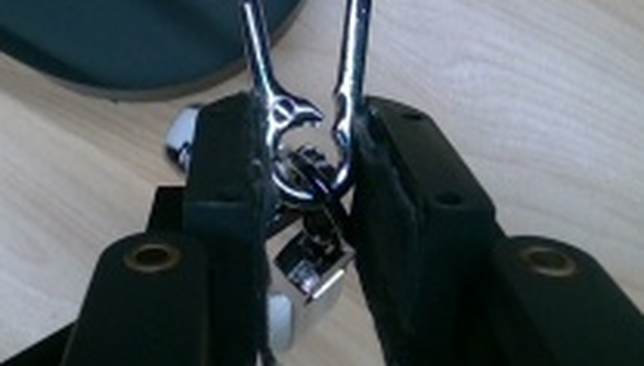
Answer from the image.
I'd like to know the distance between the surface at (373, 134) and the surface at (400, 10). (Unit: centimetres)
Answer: Around 18.9 centimetres, point to point.
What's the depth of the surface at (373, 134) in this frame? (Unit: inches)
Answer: Around 4.0 inches.
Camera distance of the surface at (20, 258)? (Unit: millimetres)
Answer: It's roughly 256 millimetres from the lens.
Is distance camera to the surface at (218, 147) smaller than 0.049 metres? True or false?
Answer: False.
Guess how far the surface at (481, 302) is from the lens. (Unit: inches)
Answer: 3.1 inches from the camera.
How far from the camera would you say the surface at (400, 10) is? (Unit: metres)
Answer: Depth: 0.276 metres.
